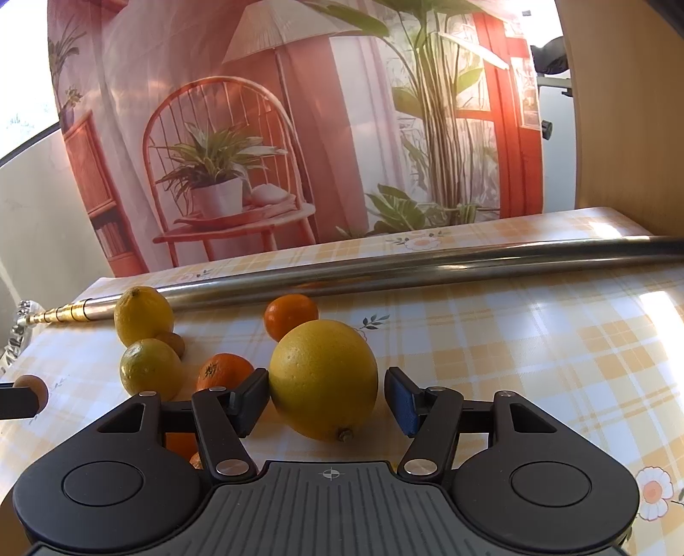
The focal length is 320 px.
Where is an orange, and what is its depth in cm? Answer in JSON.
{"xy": [288, 311], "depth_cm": 21.8}
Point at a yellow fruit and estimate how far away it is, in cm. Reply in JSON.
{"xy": [324, 369], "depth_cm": 11.9}
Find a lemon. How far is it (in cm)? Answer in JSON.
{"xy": [150, 365], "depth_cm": 18.7}
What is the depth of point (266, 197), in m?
0.678
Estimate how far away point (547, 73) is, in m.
0.504
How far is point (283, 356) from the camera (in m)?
0.128
